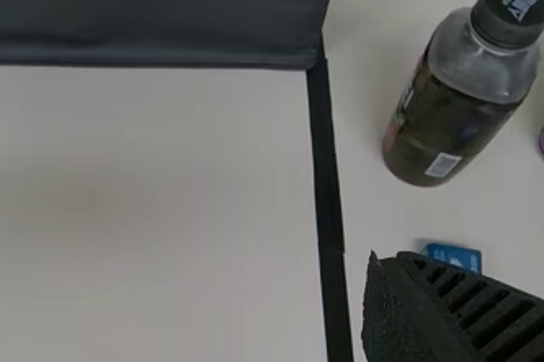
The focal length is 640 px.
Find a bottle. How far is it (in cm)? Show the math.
Pixel: (477, 67)
Edges: (422, 58), (519, 107)
Size in the image = √((519 − 422)² + (107 − 58)²) = 109 px
Physical size ≈ 6.6 cm
Depth = focal length × physical size / size in the image = 640 × 6.6 / 109 = 38.8 cm
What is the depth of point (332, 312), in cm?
45.4
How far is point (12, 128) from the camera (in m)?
0.52
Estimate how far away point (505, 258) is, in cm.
47.4
